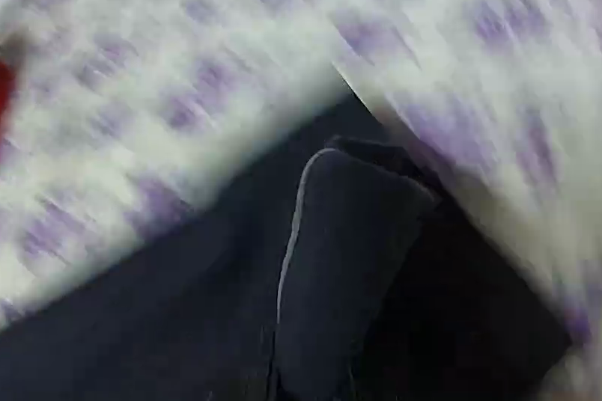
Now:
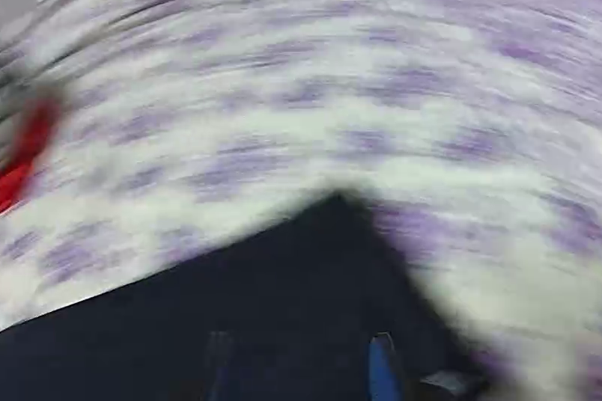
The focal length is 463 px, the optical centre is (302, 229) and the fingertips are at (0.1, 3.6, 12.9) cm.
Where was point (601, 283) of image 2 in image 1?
out of view
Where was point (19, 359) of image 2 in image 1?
[27, 360]
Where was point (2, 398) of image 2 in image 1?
out of view
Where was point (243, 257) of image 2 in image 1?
[248, 199]
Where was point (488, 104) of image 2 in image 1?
out of view
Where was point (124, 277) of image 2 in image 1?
[124, 247]
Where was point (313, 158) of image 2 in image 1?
[306, 66]
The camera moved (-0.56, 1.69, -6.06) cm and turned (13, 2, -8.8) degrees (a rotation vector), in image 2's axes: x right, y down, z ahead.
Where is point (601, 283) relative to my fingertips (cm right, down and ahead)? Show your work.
Match in image 1: out of view, so can't triangulate
Depth by eye ≈ 20.0 cm
Right of the camera ≈ 15.3 cm
Down from the camera ≈ 2.8 cm
From the fingertips = (right, down, depth) − fingertips = (15.3, 2.8, 20.0) − (0.1, 3.6, 12.9) = (15.2, -0.8, 7.1) cm
Between the fingers? no
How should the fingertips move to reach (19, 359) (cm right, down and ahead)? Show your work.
Match in image 1: (27, 360)
Lens distortion: significant, but it mostly cancels in the depth
Without the rotation = (27, 360) rotated by (-13, -2, 8.8) degrees = (-48, 436)
Parallax in y = 436 − 359 = 77 px
Pixels from centre = 436 − 229 = 207 px
Depth = (focal length × move down − pixels from centre × move ahead) / parallax = (463 × 1.69 − 207 × (-6.06)) / 77 = (782.47 − (-1254.42)) / 77 = 2036.89 / 77 = 26.5 cm
Right of the camera ≈ -19.5 cm
Down from the camera ≈ 8.9 cm
From the fingertips = (right, down, depth) − fingertips = (-19.5, 8.9, 26.5) − (0.1, 3.6, 12.9) = (-19.6, 5.3, 13.6) cm
Between the fingers? no
